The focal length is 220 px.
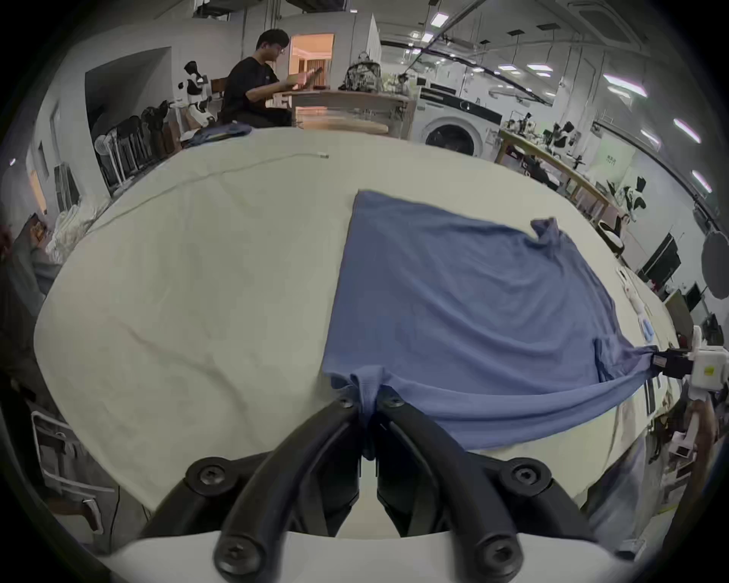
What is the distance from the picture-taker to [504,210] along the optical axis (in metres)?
0.473

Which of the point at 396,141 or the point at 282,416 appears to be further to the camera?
the point at 396,141

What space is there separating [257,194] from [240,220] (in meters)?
0.084

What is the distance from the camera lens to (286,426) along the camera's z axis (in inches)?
6.39

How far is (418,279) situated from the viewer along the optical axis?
282mm

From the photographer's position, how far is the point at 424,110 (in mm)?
1007

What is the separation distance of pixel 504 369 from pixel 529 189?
915 mm

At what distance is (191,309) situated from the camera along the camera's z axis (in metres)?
0.205

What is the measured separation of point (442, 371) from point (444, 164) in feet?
2.245

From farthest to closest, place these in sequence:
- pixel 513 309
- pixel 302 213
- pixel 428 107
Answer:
1. pixel 428 107
2. pixel 302 213
3. pixel 513 309

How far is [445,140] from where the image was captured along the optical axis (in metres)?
1.177

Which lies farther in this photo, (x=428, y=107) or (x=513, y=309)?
(x=428, y=107)

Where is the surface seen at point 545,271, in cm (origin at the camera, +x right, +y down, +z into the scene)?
(37.3, -4.1, 34.4)

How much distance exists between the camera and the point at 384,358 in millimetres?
214

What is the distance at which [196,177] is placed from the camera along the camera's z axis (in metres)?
0.387

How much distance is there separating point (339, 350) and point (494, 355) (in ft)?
0.614

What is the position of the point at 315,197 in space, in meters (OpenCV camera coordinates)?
(-0.091, -0.174, 0.366)

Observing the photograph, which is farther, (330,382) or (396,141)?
(396,141)

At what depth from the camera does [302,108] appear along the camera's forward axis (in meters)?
1.223

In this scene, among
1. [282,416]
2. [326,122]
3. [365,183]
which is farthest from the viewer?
[326,122]

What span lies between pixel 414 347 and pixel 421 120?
146.4cm

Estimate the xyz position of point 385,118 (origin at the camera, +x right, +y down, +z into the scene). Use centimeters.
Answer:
(16.3, -136.6, 134.8)

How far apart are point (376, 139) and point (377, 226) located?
604 mm
